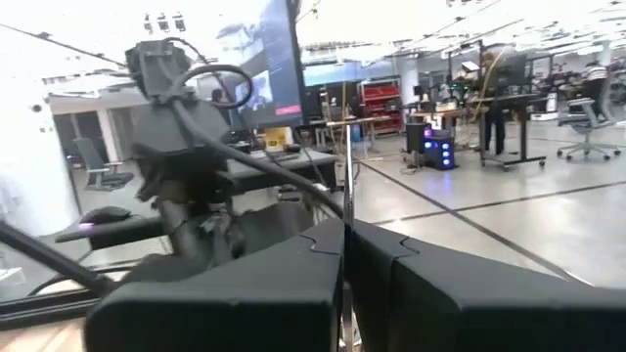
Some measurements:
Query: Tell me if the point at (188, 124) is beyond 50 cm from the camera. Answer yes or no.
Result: No.
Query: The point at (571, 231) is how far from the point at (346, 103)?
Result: About 370 cm.
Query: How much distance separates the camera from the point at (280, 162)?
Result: It's about 100 cm away.
